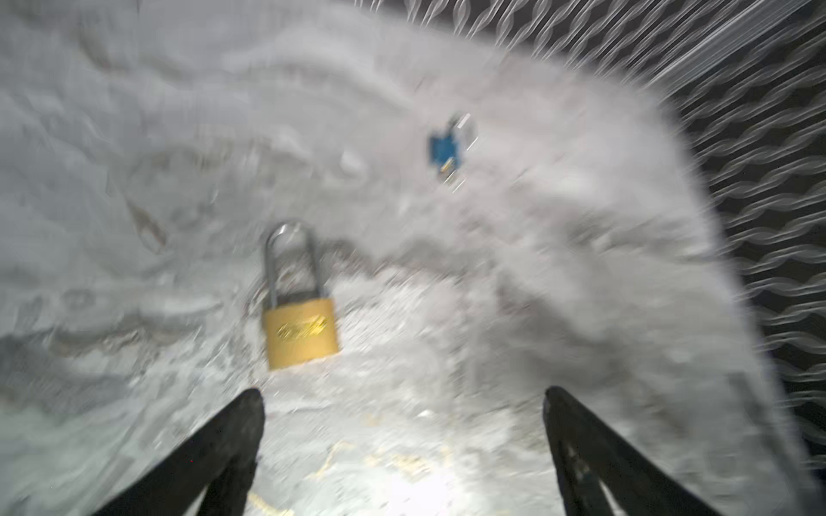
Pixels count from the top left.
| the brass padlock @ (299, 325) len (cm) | 11.9 |
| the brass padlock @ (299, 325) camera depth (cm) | 24.0 |
